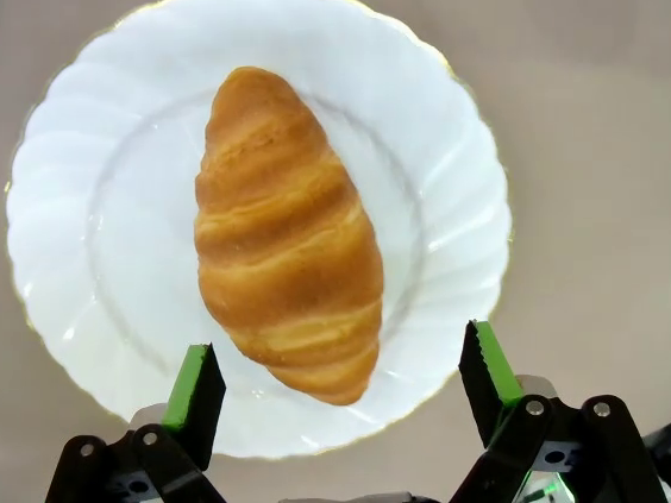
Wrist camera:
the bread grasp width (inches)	2.5
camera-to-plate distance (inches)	6.1
